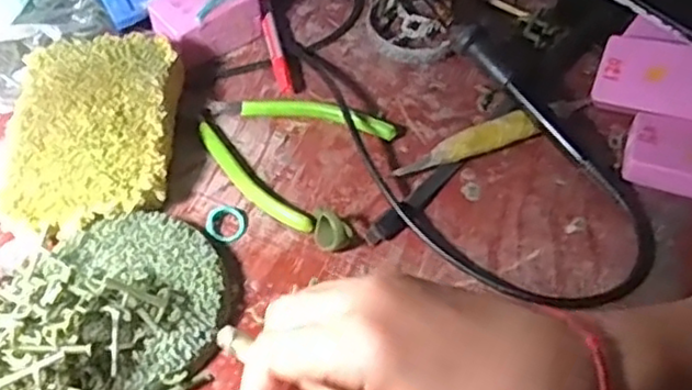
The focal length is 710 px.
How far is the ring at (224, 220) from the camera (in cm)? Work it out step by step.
Opposite edges: (204, 225), (248, 225)
Actual size: about 2.5 cm
Apparent size = 248 - 204 = 44 px
Distance = focal length * actual size / apparent size = 710 * 2.5 / 44 = 40.3 cm
